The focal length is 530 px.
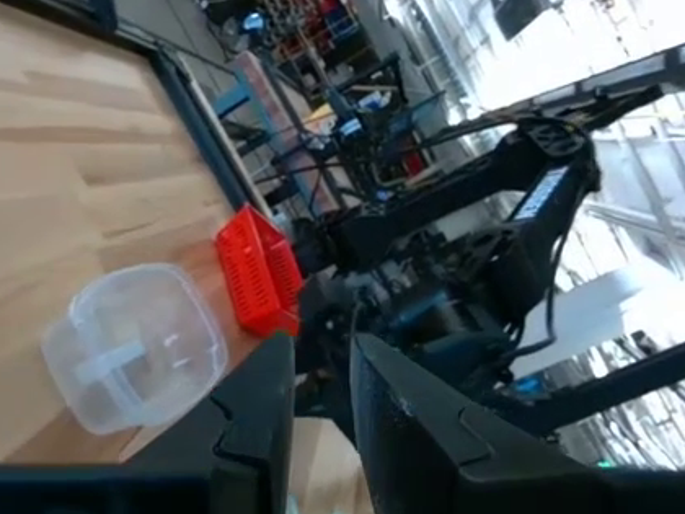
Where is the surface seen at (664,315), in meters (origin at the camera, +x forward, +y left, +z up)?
(3.815, -2.156, -0.401)

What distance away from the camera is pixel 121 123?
0.552 m

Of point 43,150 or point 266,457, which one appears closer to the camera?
point 266,457

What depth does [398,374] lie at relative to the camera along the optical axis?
0.086 m

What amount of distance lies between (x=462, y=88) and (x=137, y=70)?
13.483ft

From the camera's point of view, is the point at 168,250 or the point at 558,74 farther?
the point at 558,74

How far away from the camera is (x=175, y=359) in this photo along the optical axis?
1.343 feet

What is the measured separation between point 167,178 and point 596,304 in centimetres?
382.4

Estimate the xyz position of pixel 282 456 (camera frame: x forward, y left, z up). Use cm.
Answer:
(7.7, 0.9, -2.9)

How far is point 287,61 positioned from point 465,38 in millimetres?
1435

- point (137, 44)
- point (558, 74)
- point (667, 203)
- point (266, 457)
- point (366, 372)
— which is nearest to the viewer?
point (266, 457)

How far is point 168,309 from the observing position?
1.341 feet

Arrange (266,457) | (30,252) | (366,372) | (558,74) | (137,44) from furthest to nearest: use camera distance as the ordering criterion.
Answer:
(558,74), (137,44), (30,252), (366,372), (266,457)

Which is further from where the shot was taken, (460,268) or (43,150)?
(460,268)

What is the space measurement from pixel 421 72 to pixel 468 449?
4700 mm

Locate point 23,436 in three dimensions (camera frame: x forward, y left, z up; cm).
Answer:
(25.5, 16.6, -9.4)

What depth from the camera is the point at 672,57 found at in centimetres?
237.2

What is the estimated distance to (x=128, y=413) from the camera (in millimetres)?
291

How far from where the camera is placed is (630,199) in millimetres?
4233

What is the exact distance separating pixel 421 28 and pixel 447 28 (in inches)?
8.06

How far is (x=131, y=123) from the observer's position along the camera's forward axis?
1.886ft

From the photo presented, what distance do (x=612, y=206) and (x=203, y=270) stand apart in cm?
454.7

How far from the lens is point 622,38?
3450mm
